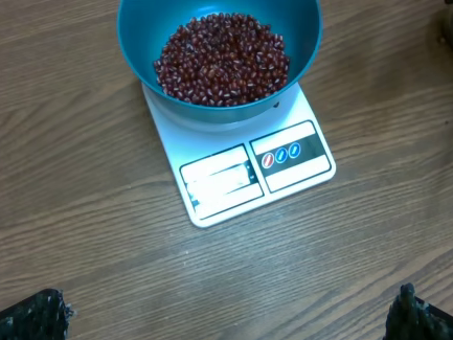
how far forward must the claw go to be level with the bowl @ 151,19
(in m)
0.277m

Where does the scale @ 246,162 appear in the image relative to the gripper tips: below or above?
Above

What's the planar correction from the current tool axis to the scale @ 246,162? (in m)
Right: 0.013m, down: 0.050m

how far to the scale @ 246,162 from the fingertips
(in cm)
24.3cm

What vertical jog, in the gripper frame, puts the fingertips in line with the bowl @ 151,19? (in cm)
Up: 7.5cm

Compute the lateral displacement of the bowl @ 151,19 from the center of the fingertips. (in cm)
Left: 7.5cm

